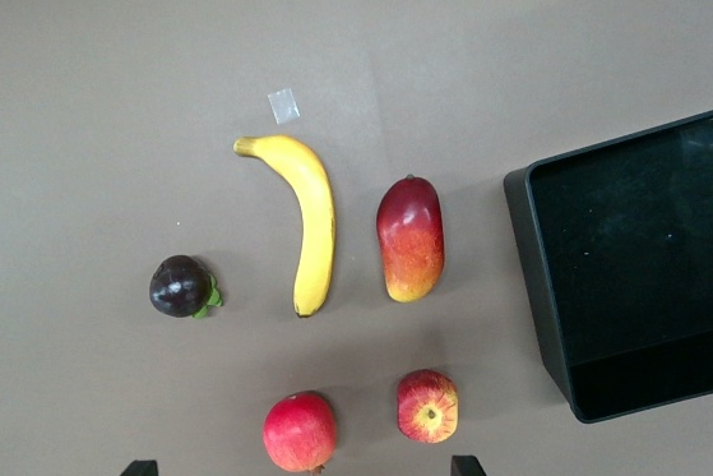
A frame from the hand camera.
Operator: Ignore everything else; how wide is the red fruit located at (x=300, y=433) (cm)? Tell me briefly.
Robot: Just about 7.4 cm.
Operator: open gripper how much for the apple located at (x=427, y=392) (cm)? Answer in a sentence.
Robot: That'd be about 5.7 cm.
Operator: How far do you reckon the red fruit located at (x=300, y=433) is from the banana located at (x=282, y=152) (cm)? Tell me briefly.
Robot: roughly 27.6 cm
